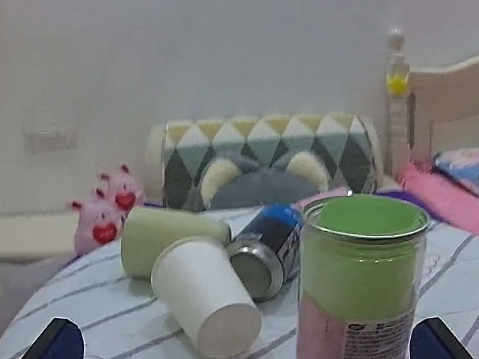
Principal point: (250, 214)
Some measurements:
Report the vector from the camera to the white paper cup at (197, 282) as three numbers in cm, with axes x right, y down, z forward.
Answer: [-3.5, 5.6, 29.5]
